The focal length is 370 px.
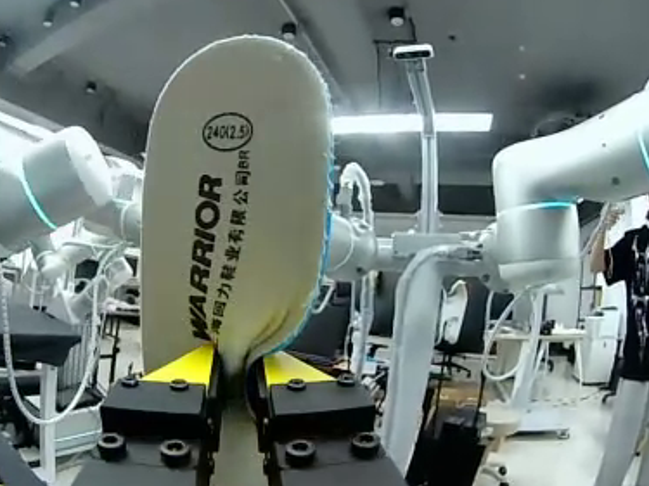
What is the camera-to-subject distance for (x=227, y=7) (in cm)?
258.7

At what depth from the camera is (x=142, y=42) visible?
9.786 feet

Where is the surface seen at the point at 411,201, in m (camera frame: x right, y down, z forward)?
(1.310, -0.595, 5.367)

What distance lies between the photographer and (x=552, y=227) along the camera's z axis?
0.384m

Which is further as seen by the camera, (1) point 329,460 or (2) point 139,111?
(2) point 139,111

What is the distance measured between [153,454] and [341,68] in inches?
150.05

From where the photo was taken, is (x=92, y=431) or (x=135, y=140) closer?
(x=92, y=431)

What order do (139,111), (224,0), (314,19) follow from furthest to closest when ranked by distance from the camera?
(139,111), (314,19), (224,0)

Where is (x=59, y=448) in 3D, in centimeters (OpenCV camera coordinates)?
(-114.8, 102.1, 117.7)

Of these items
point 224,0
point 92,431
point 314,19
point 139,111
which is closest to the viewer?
point 92,431

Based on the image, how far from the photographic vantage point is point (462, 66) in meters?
3.149

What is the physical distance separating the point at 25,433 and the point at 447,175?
549.1 cm

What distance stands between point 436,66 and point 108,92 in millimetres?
4054

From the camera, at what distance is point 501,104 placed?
12.001 feet

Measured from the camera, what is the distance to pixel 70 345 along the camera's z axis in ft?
3.622

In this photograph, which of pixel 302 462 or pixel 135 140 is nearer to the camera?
pixel 302 462

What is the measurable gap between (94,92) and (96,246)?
156.02 inches

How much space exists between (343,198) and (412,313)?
1.085ft

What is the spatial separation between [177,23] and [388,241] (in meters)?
3.071

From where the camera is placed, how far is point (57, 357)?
1051 mm

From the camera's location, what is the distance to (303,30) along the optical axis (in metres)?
2.874

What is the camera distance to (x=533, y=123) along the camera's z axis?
3.915 meters

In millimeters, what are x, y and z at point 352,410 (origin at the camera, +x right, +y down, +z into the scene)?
(8, 38, 77)
